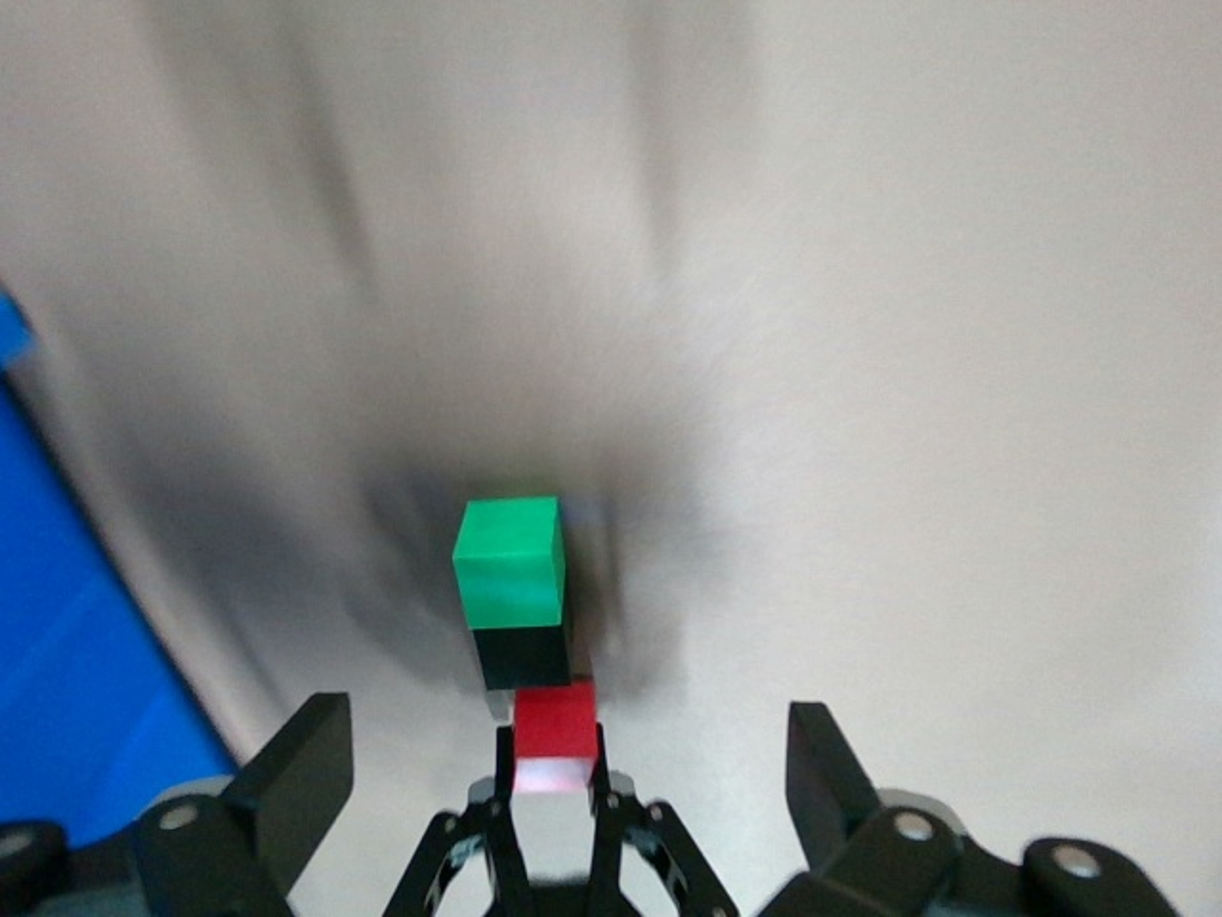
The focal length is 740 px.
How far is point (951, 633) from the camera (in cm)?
29.5
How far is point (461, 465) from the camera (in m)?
0.257
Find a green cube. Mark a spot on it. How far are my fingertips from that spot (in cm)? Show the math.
Where the fingertips would meet: pixel (570, 746), depth: about 16.4 cm
Green cube: pixel (506, 549), depth: about 23.6 cm
Ahead = object depth - fingertip depth = 23.6 - 16.4 = 7.2 cm
Right of the fingertips: about -2.5 cm
Down from the fingertips: about -3.6 cm
Straight-line distance = sqrt(ahead^2 + right^2 + down^2) = sqrt(7.2^2 + (-2.5)^2 + (-3.6)^2) = 8.4 cm
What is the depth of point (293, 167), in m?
0.205
